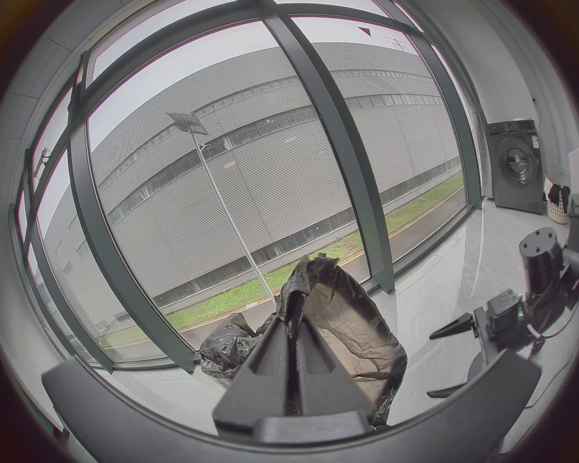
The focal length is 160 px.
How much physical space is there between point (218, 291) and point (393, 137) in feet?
4.67

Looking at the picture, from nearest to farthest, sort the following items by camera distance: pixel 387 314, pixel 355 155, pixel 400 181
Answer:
1. pixel 355 155
2. pixel 387 314
3. pixel 400 181

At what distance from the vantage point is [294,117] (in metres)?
0.68

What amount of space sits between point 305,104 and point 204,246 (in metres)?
0.92

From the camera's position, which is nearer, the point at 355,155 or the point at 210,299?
the point at 355,155

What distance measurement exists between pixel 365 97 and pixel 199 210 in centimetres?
112.9

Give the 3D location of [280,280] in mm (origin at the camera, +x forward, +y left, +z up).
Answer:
(876, 55, -280)

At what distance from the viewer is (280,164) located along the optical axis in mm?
729

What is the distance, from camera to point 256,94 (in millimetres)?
620

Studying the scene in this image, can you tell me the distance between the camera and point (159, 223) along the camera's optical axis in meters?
0.68

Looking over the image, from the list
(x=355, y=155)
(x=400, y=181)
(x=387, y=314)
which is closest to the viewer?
(x=355, y=155)

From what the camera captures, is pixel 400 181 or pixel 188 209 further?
pixel 400 181

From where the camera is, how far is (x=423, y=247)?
0.99 metres

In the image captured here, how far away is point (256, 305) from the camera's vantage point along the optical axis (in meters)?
0.89

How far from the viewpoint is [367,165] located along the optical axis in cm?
65.4

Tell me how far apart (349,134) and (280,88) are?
0.44 meters

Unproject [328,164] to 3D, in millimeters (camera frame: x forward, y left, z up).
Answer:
(771, -205, 355)

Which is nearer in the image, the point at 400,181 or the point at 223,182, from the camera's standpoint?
the point at 223,182

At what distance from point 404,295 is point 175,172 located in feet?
4.77

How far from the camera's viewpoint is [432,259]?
0.89 meters

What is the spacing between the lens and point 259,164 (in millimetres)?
712

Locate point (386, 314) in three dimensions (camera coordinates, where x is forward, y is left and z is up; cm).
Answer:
(74.4, -55.2, -47.5)

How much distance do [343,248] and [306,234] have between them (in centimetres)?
25.4
